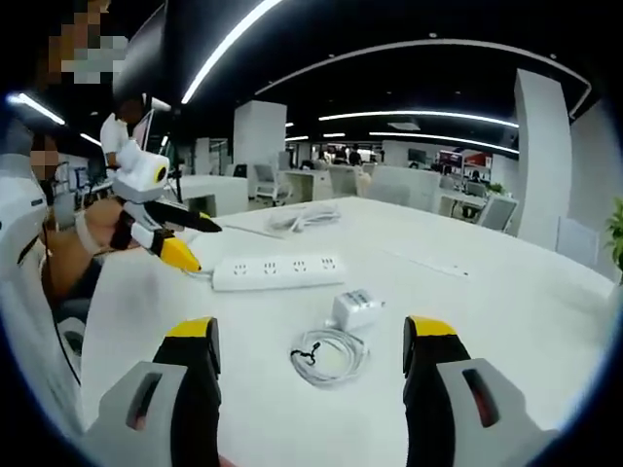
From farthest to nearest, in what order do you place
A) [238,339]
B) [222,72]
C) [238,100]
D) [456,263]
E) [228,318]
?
[238,100] > [222,72] > [456,263] > [228,318] > [238,339]

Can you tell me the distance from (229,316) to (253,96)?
5.154 metres

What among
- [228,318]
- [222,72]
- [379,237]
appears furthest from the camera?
[222,72]

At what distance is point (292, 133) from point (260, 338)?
5.656m

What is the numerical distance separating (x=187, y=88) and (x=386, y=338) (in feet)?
15.548

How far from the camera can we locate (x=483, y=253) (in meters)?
0.414

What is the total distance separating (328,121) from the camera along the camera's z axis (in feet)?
15.639

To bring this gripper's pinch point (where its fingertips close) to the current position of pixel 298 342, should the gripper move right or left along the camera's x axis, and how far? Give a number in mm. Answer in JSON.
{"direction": "left", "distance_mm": 24}

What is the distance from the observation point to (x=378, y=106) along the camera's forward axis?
3903 millimetres

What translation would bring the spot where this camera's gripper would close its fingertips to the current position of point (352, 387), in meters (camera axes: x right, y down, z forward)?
(0.027, 0.085, 0.017)

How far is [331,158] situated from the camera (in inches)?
189.09

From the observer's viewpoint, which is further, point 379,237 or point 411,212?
point 411,212

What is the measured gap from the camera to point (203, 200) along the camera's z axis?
6.966 feet

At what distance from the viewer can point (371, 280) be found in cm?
32.4

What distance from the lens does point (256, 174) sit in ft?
11.309

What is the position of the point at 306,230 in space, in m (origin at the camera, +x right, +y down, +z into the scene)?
(-0.013, -0.008, 0.566)

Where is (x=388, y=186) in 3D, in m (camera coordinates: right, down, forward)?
(0.475, -0.285, 1.167)

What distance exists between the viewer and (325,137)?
193.18 inches

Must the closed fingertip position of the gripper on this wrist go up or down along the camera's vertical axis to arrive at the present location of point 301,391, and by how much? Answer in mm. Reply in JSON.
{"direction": "down", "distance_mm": 84}

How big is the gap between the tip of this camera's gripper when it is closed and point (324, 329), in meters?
0.101

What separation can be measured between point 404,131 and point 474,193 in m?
2.502

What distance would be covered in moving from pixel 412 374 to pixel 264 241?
1.444 feet

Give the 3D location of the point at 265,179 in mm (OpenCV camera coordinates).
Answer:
(-776, -914, 3367)

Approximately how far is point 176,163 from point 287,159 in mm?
2737

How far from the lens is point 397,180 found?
3.671 ft

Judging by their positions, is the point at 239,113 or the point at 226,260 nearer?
the point at 226,260
